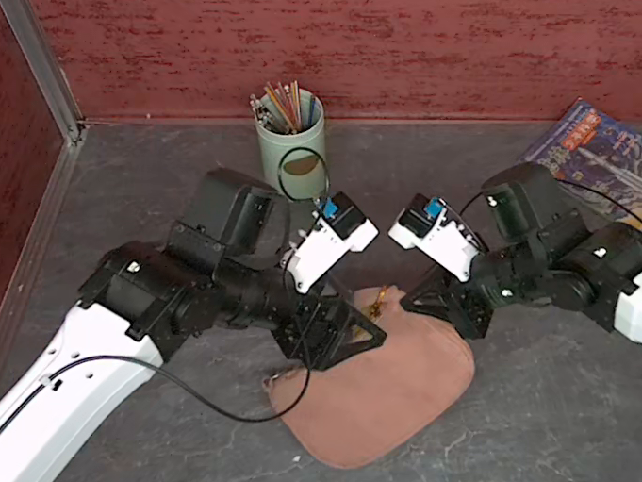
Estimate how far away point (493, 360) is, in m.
0.949
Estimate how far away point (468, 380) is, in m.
0.785
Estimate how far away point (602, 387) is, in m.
0.928
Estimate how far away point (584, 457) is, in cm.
87.2
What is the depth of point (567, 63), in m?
1.172
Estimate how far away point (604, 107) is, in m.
1.234
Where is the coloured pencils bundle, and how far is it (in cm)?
(279, 102), 106.5 cm
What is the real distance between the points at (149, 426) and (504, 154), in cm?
71.3
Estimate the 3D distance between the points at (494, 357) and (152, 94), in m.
0.739
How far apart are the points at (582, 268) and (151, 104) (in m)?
0.904
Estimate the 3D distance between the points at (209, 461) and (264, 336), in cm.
18.1
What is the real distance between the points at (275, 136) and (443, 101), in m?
0.364
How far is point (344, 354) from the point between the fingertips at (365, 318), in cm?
6.8
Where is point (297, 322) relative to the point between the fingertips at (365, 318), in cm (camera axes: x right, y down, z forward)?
-6.1, -1.3, -8.4
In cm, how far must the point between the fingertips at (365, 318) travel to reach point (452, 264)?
10.5
